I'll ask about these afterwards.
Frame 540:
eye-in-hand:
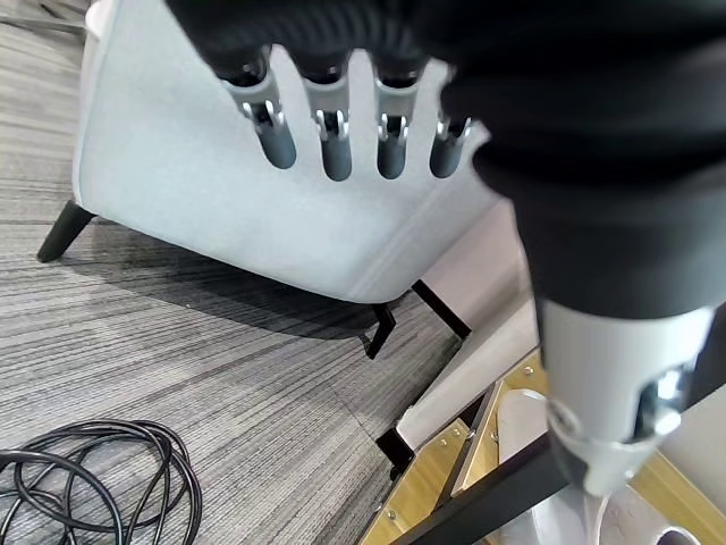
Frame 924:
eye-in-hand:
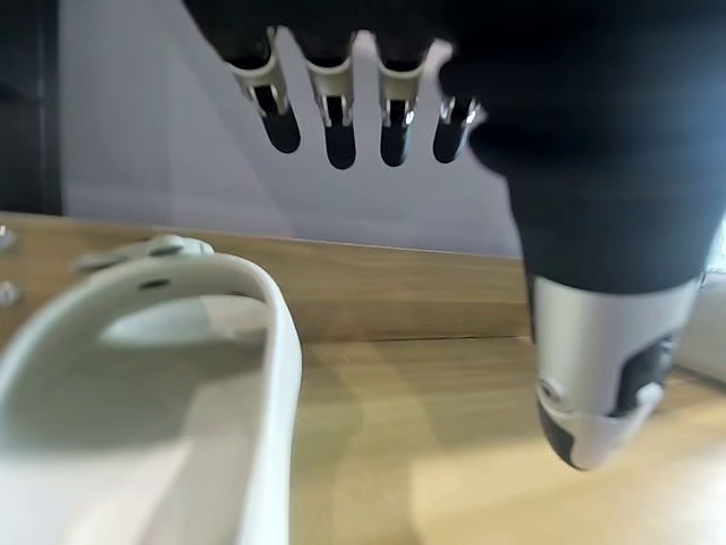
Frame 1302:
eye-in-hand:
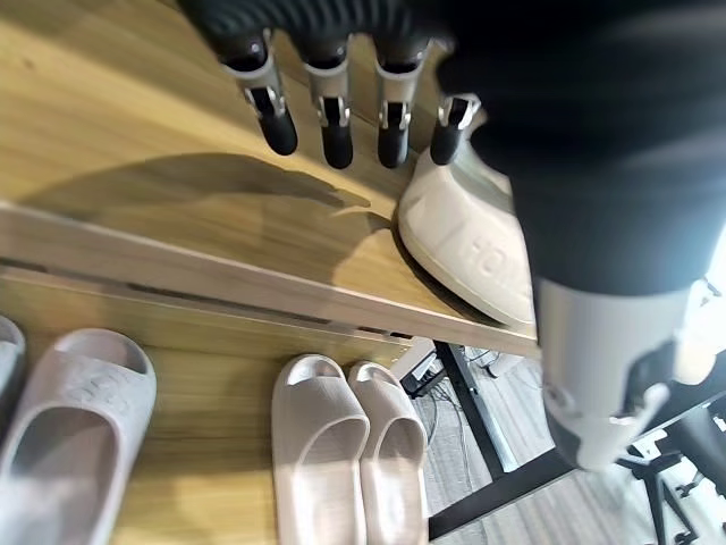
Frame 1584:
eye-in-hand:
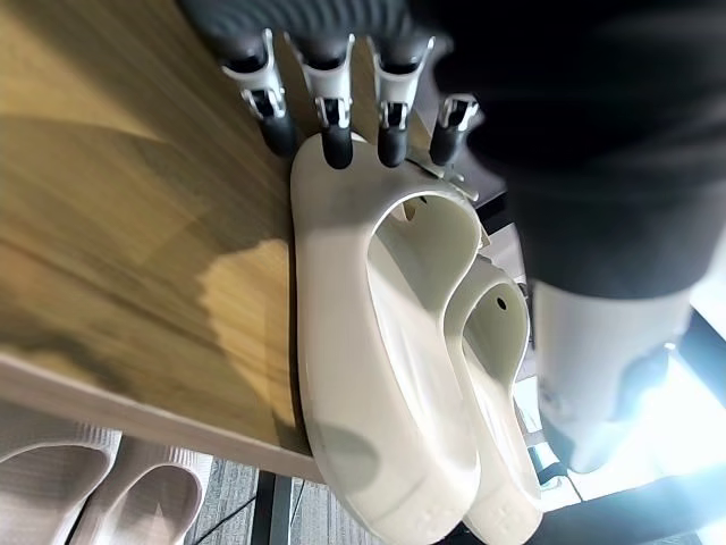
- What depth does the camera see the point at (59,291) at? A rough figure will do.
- 7 cm
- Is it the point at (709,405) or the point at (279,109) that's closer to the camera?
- the point at (279,109)
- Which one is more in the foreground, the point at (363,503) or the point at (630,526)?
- the point at (363,503)
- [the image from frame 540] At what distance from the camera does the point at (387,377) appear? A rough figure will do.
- 80 cm
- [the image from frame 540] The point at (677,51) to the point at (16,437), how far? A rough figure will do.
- 57 cm
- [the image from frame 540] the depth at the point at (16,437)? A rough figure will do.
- 37 cm
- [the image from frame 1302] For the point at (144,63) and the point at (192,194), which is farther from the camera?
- the point at (144,63)
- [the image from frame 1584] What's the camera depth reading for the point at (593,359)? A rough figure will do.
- 8 cm
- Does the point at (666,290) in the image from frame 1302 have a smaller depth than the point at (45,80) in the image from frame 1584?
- yes
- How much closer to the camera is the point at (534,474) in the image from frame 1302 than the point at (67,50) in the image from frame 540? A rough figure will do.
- 70 cm
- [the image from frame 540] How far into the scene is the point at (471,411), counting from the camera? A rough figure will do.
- 53 cm
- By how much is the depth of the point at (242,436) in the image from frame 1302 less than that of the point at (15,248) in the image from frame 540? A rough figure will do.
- 17 cm
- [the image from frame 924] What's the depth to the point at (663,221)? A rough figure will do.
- 5 cm
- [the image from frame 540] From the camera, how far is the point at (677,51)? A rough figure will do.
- 4 cm
